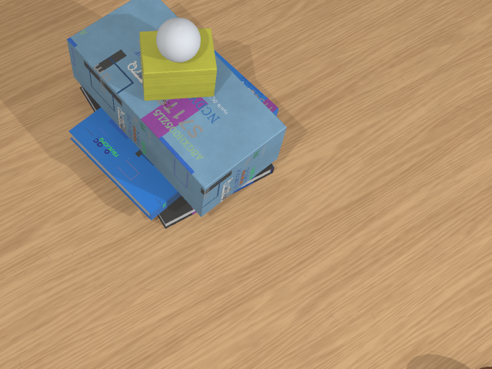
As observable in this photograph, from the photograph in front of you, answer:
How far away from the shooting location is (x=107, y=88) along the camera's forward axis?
0.804 meters

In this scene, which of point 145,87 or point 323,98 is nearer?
point 145,87

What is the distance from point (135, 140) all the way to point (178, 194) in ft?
0.248

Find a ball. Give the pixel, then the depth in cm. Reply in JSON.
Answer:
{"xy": [178, 39], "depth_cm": 71.5}

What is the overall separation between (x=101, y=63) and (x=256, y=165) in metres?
0.196

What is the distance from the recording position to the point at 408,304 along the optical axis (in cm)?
83.5

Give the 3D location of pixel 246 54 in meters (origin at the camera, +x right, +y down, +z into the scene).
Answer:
(0.000, -0.162, 0.955)

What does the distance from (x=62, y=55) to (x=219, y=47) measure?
0.632 ft

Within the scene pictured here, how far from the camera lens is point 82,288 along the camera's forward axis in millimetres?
806

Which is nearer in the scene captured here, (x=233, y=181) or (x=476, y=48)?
(x=233, y=181)

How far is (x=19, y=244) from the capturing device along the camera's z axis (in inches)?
32.26

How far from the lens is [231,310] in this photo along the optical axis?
2.664 ft

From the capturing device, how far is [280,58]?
958 millimetres

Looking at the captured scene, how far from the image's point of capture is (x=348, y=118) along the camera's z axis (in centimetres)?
93.0

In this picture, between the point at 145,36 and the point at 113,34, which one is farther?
the point at 113,34

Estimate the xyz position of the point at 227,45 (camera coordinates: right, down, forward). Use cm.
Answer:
(-2.4, -17.4, 95.8)

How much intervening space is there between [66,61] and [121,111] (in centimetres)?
15.8

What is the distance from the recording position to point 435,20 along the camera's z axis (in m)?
1.009
